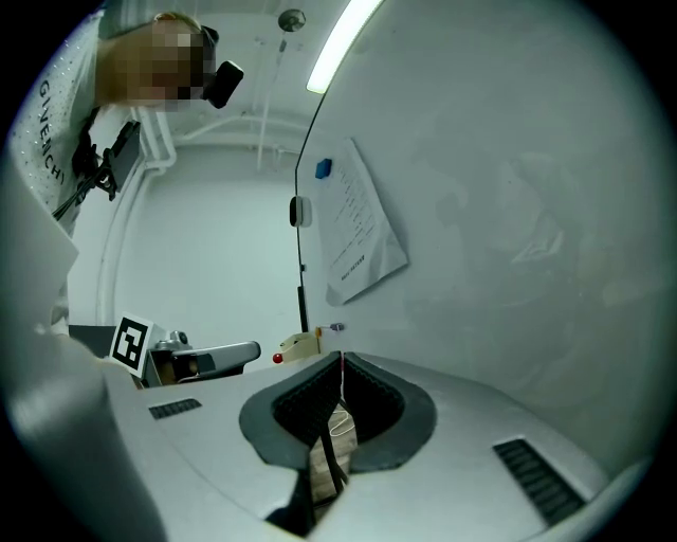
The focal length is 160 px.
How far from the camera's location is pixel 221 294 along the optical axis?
1425 millimetres

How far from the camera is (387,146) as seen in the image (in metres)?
0.175

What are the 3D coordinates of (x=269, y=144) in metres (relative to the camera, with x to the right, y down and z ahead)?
(-0.964, -1.700, 1.715)

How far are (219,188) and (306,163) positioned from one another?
6.051ft

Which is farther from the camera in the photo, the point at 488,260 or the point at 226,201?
the point at 226,201

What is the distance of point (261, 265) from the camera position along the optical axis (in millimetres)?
1690

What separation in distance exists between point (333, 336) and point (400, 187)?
1.003ft

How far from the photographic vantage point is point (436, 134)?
0.114 meters

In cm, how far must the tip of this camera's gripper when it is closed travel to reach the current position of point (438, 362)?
10.6

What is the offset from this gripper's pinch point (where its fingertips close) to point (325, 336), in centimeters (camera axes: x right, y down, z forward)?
(-3.2, 11.1, 27.8)

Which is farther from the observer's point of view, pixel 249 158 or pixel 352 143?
pixel 249 158

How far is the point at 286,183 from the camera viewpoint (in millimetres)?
2044

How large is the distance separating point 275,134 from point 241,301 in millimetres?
2223

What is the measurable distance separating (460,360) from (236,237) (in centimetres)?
202.6

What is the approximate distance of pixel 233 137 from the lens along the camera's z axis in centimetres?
153.7

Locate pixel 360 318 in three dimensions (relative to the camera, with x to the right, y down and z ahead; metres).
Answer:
(0.030, 0.074, 0.243)

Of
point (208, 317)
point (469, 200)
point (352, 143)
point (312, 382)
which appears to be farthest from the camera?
point (208, 317)

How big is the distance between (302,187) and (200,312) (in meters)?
1.625

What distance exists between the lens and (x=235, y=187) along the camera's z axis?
1691 millimetres

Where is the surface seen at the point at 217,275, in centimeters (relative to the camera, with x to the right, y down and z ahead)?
(-129.8, 5.2, 143.8)

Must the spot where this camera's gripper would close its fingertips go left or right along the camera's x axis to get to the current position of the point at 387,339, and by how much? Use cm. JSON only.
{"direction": "right", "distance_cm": 6.6}

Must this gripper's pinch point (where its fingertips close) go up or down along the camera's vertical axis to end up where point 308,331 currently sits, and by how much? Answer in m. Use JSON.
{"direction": "down", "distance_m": 0.163}

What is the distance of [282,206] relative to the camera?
1950 millimetres

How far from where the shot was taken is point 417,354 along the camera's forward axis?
0.148 m

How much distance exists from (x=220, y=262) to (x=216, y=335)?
0.763 m

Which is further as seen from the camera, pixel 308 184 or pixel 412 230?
pixel 308 184

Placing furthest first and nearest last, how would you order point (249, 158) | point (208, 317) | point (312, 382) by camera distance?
point (249, 158), point (208, 317), point (312, 382)
